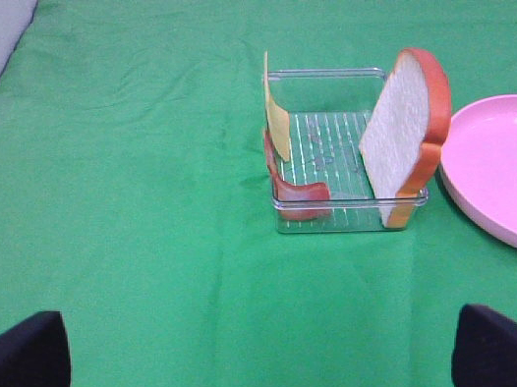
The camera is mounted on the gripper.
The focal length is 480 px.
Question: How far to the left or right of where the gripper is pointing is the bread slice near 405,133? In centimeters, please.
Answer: About 12 cm right, I think.

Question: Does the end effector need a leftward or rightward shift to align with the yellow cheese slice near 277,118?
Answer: Easy: right.

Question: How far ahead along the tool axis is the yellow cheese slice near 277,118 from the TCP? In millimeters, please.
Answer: I'd say 410 mm.

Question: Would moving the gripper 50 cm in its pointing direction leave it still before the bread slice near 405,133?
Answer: no

